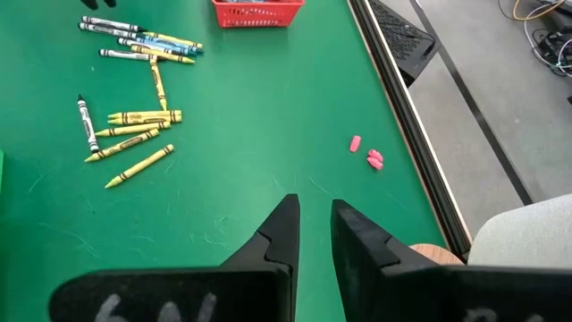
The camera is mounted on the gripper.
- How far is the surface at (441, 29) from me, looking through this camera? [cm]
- approx. 212.5 centimetres
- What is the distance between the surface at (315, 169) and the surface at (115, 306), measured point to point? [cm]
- approx. 38.8 centimetres
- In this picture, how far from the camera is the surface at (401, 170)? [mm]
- approx. 451 millimetres
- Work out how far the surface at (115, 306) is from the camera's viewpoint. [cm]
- approx. 3.6 centimetres
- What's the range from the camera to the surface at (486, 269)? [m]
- approx. 0.037 metres
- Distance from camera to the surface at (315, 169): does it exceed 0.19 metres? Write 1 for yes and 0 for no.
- 1
